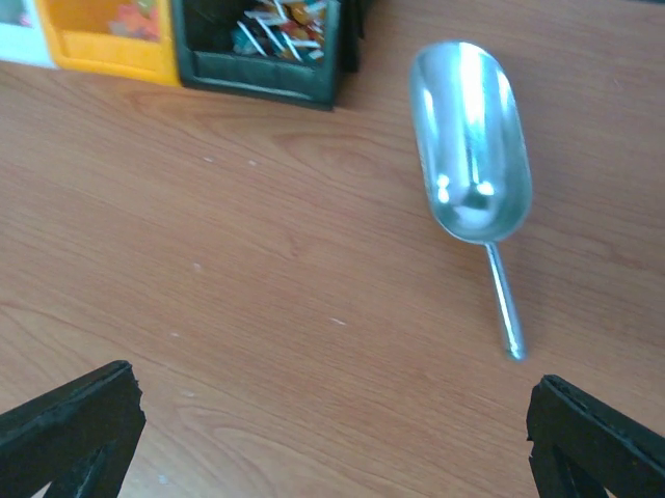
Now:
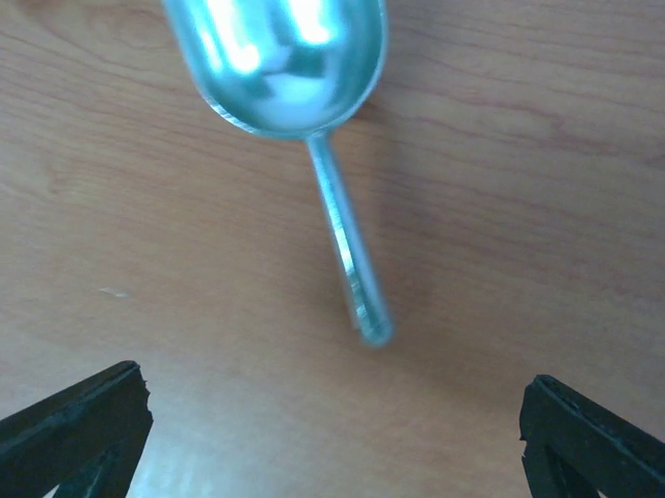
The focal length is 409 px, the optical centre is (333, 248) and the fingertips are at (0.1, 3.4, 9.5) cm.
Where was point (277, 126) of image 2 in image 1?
[465, 234]
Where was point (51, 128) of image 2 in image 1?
[293, 215]
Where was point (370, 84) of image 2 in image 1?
[519, 220]
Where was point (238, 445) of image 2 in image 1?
[422, 422]
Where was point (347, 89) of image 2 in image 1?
[501, 220]
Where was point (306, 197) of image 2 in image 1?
[465, 275]
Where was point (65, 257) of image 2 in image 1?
[301, 296]
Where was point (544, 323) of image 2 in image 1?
[611, 359]
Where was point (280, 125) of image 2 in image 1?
[466, 234]
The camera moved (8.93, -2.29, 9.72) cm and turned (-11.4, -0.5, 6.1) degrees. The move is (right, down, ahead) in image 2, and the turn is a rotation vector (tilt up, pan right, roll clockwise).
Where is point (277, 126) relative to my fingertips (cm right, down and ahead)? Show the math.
In image 1: (465, 234)
Lens distortion: small
Without the rotation = (465, 234) rotated by (11.4, 0.5, -6.1) degrees = (466, 136)
Shift in x = 466 - 277 = 189 px
Pixels from centre = 466 - 333 = 133 px
Depth = (focal length * move right - pixels from centre * move ahead) / shift = (409 * 8.93 - 133 * 9.72) / 189 = (3652.37 - 1292.76) / 189 = 2359.61 / 189 = 12.5 cm
Right of the camera = (x - centre x) * depth / focal length = (277 - 333) * 12.5 / 409 = -1.7 cm
Down from the camera = (y - centre y) * depth / focal length = (126 - 248) * 12.5 / 409 = -3.7 cm
Offset = (right, down, depth) - fingertips = (-1.7, -3.7, 12.5) - (0.1, 3.4, 9.5) = (-1.8, -7.1, 3.0) cm
Between the fingers? no
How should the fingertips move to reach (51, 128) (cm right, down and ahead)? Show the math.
In image 1: (293, 215)
Lens distortion: small
Without the rotation = (293, 215) rotated by (11.4, 0.5, -6.1) degrees = (287, 135)
Shift in x = 287 - 51 = 236 px
Pixels from centre = 287 - 333 = -46 px
Depth = (focal length * move right - pixels from centre * move ahead) / shift = (409 * 8.93 - (-46) * 9.72) / 236 = (3652.37 - (-447.12)) / 236 = 4099.49 / 236 = 17.4 cm
Right of the camera: about -12.2 cm
Down from the camera: about -5.2 cm
Offset = (right, down, depth) - fingertips = (-12.2, -5.2, 17.4) - (0.1, 3.4, 9.5) = (-12.3, -8.6, 7.9) cm
Between the fingers? no
